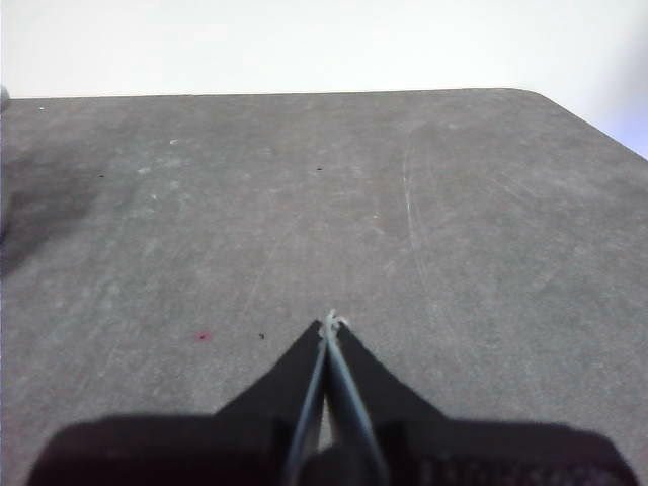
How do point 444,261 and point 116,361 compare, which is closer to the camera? Should be point 116,361.
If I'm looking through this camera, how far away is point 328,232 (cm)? 39.2 cm from the camera.
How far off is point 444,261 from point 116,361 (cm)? Somewhere around 24.0 cm.
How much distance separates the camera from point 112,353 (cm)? About 27.7 cm from the camera.
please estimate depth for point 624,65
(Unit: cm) About 73.8 cm from the camera.
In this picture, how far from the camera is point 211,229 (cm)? Estimated at 39.3 cm.
